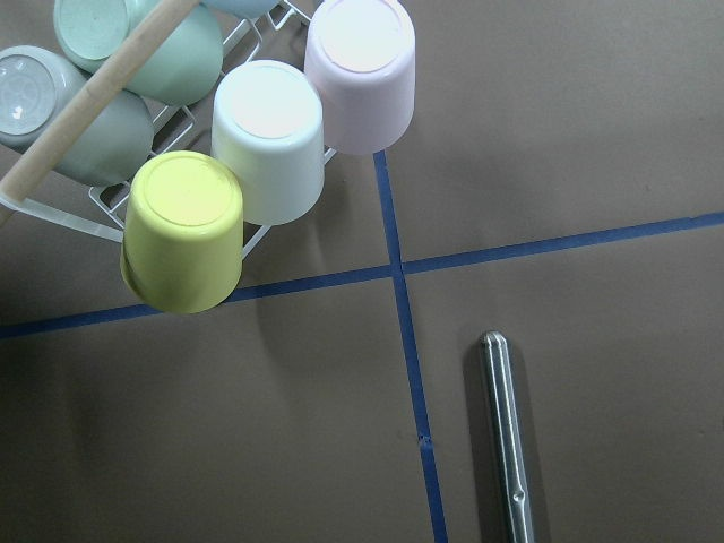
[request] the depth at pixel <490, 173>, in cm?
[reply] The z-distance from the camera to pixel <490, 173> is 42 cm.
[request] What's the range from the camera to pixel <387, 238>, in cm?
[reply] In camera coordinates, pixel <387, 238> has a depth of 42 cm.
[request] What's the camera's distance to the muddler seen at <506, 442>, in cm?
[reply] The muddler seen at <506, 442> lies at roughly 38 cm from the camera.
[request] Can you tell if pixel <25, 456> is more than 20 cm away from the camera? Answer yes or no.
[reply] Yes
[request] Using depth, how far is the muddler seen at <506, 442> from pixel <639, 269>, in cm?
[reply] The distance of the muddler seen at <506, 442> from pixel <639, 269> is about 17 cm.
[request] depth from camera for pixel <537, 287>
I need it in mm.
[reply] From the lens, pixel <537, 287> is about 411 mm away.
